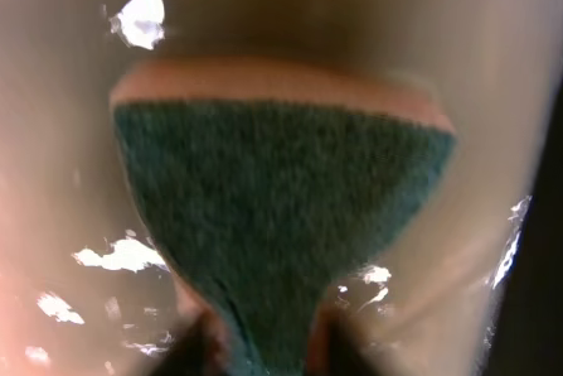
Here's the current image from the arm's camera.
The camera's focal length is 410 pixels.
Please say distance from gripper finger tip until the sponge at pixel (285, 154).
0.046 meters
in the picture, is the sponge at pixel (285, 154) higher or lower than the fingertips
higher
